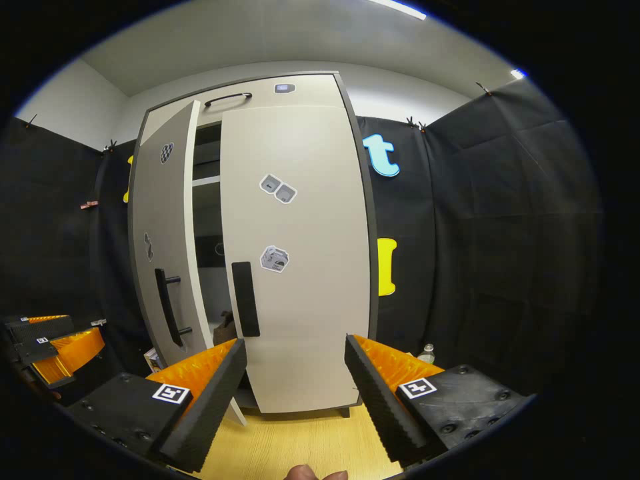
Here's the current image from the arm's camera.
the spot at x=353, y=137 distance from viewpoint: 380 millimetres
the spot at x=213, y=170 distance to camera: 645 millimetres
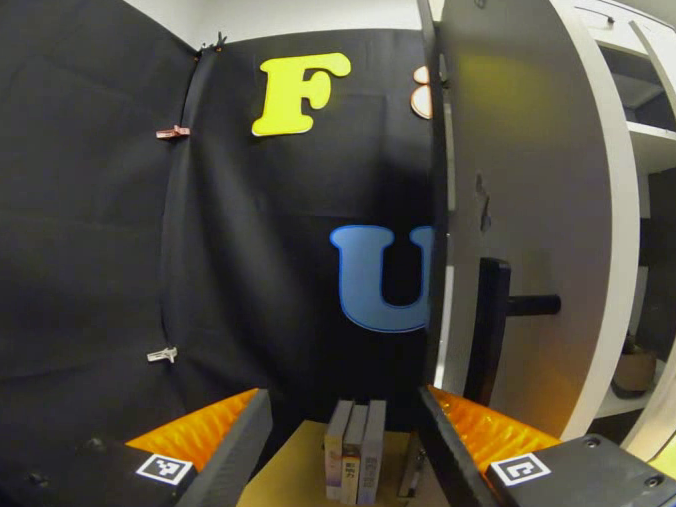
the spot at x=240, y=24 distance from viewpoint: 894 millimetres
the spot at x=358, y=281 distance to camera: 892 millimetres
